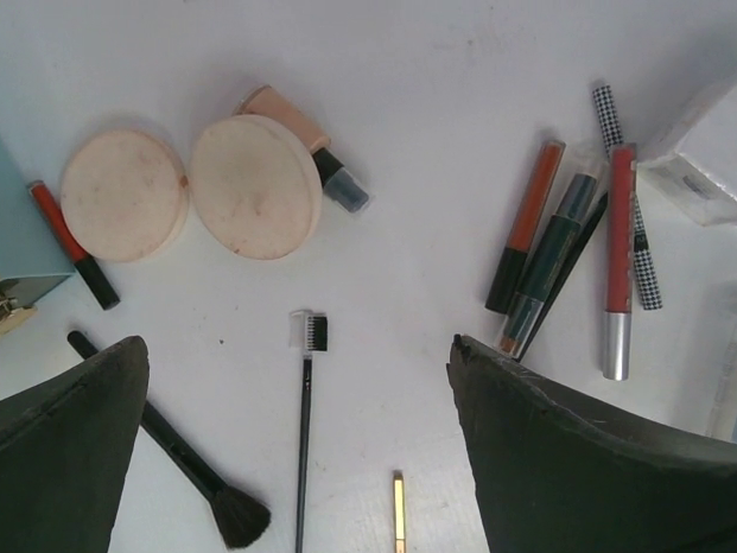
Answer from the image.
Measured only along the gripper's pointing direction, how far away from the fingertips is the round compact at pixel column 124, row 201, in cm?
18.0 centimetres
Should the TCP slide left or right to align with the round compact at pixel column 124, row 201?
left
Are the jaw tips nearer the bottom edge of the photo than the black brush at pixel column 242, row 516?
no
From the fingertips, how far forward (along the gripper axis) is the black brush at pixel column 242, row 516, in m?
0.017 metres
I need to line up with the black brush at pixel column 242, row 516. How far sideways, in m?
0.039 metres to the left
